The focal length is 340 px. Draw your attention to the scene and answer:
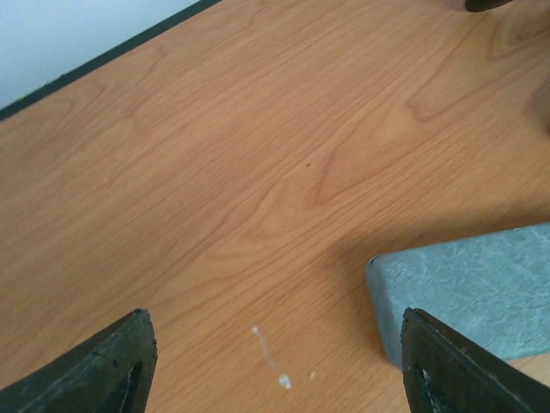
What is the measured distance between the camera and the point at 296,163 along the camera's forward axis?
0.251m

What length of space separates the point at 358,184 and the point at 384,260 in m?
0.071

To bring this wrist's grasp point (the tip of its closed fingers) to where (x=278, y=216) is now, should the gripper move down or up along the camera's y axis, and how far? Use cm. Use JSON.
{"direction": "up", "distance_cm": 2.9}

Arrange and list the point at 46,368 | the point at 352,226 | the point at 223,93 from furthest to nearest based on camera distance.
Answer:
1. the point at 223,93
2. the point at 352,226
3. the point at 46,368

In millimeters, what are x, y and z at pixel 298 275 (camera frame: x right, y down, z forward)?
(17, 45, 221)

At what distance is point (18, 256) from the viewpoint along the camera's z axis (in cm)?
23.1

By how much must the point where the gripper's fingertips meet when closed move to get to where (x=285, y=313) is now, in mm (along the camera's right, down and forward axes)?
(7, 32, 118)

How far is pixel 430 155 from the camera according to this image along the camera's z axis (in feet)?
0.820

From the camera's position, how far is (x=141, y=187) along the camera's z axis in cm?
24.7

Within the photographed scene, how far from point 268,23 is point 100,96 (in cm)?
15.9

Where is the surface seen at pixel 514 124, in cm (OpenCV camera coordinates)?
(18.7, -6.4, 25.7)

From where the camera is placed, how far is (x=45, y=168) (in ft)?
0.836

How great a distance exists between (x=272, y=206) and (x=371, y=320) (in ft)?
0.323

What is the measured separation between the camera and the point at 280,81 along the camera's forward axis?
0.911 ft

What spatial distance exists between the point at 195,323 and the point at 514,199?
235 millimetres

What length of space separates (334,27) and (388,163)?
0.140 meters

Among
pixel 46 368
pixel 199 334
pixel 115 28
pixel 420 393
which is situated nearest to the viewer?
pixel 46 368

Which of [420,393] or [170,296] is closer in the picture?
[420,393]

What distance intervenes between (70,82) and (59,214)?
0.133 meters

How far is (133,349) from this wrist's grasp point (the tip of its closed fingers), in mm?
38

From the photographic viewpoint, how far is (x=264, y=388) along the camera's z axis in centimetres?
19.8

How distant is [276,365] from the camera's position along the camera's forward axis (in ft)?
0.665

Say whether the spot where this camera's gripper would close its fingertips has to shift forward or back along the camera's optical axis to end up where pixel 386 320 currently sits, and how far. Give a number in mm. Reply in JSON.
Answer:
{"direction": "forward", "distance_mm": 90}

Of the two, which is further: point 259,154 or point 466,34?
point 466,34

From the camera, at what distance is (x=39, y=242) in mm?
234

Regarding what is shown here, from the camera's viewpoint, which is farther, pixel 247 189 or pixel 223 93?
pixel 223 93

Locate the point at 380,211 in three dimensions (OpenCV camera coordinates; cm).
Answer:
(7.6, 0.3, 23.5)
